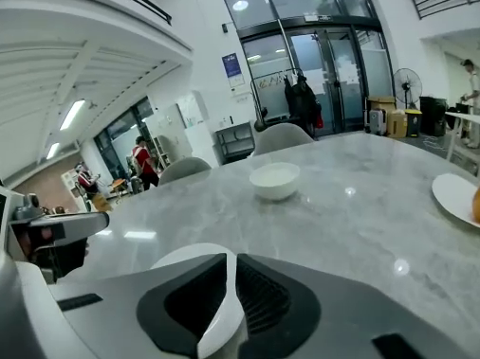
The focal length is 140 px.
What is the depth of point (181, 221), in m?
0.313
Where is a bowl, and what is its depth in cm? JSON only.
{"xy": [274, 180], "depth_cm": 26.1}
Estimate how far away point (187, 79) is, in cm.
260.1
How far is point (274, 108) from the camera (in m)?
2.752
